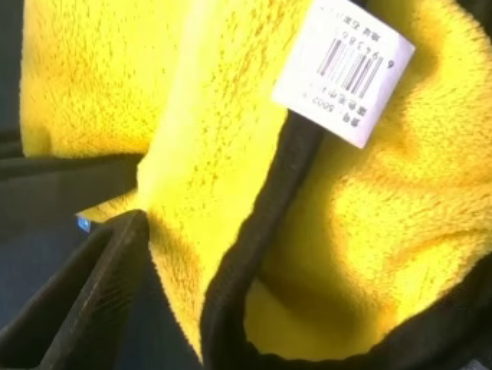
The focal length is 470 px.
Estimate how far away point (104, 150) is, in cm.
14.8
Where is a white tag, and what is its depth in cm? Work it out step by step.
Location: (348, 58)
Opposite edges: (314, 121), (369, 15)
Apparent span = √((369 - 314)² + (121 - 15)²) = 119 px
Real span ≈ 2.3 cm
Distance from the camera = focal length · real span / apparent span = 470 · 2.3 / 119 = 9.1 cm
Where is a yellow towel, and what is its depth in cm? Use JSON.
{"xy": [154, 61], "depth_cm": 12.9}
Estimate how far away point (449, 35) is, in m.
0.10
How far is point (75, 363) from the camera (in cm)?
8.2
